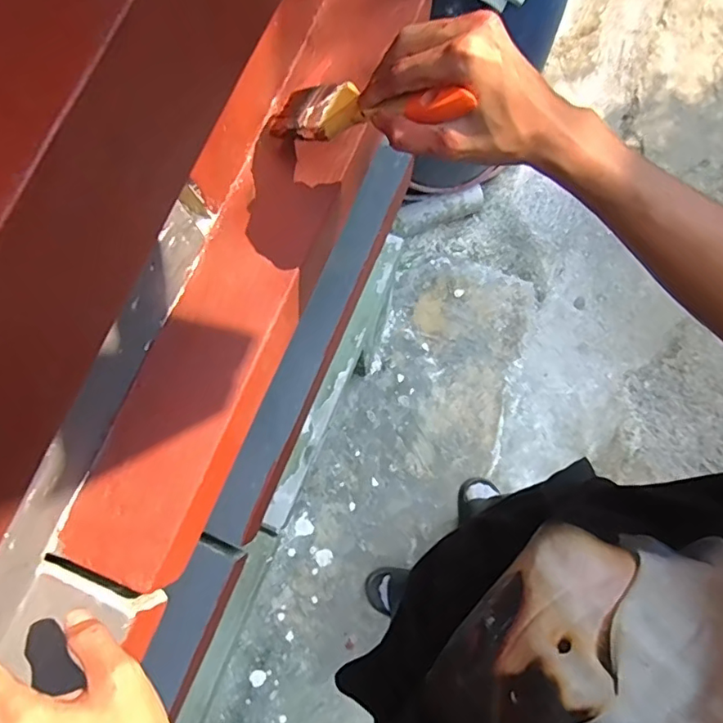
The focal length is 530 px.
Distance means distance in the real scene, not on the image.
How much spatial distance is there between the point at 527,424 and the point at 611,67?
1231mm

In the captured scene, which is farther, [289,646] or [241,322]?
[289,646]

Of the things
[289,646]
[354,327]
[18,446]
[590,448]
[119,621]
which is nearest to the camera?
[18,446]

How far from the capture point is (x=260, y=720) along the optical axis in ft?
4.374

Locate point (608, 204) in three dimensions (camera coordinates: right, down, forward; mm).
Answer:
(169, -108, 361)

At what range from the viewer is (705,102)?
169.4 cm

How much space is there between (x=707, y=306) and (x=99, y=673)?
1.506 ft

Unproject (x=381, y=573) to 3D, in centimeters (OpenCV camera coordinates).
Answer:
(5.3, 56.5, 140.3)

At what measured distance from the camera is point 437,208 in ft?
5.071

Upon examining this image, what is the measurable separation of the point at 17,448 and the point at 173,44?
0.161 metres

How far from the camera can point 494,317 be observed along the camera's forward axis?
4.943 feet

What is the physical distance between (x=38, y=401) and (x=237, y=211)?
0.297m

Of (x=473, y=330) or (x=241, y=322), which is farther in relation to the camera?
(x=473, y=330)

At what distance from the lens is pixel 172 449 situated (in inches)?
16.61

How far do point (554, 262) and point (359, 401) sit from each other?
72.7 centimetres

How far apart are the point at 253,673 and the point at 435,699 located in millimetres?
1192

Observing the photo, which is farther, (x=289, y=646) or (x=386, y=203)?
(x=289, y=646)

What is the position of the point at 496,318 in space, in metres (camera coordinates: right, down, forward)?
(0.387, -0.123, 1.506)

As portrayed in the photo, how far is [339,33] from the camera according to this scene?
1.644 ft

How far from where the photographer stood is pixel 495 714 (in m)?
0.284

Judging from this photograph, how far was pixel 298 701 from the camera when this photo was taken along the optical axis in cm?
134.0

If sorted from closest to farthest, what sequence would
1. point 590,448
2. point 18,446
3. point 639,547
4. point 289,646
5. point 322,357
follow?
point 18,446 < point 639,547 < point 322,357 < point 289,646 < point 590,448

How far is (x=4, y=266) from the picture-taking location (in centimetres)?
16.0
